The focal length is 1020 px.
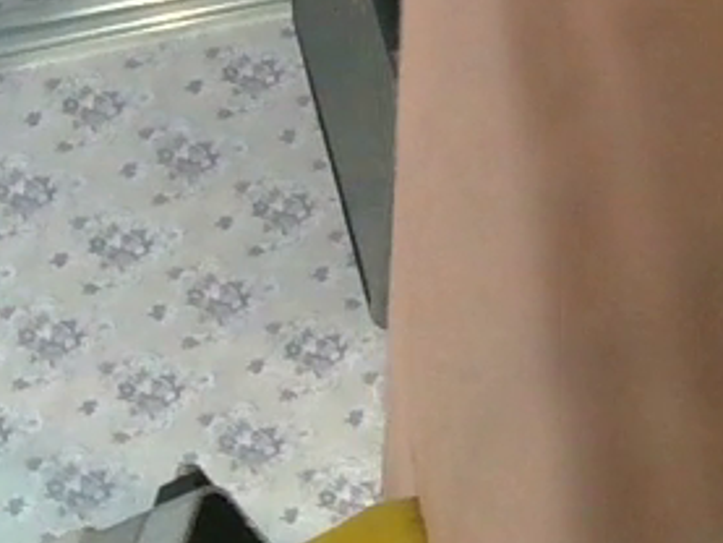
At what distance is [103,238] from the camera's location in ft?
2.694

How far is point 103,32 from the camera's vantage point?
2.716 feet

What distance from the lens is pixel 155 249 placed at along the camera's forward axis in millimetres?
822

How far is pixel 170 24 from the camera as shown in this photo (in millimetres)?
836

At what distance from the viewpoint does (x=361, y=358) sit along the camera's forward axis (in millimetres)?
822

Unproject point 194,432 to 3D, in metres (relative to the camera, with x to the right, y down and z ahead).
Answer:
(-0.126, 0.121, 0.808)

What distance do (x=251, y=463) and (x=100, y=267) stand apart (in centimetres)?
19.3

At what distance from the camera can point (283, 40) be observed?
847mm

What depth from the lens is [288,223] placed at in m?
0.831

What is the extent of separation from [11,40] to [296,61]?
0.739 feet

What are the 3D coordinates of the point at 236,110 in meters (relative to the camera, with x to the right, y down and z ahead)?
(-0.102, -0.133, 0.838)

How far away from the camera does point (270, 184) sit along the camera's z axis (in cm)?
83.4

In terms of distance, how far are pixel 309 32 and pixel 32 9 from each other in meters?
0.390

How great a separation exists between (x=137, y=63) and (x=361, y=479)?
37.9cm

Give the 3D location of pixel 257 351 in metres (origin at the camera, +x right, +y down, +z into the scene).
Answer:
(-0.080, 0.061, 0.818)

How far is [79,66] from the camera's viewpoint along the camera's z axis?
2.737ft

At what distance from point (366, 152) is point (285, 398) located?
449mm
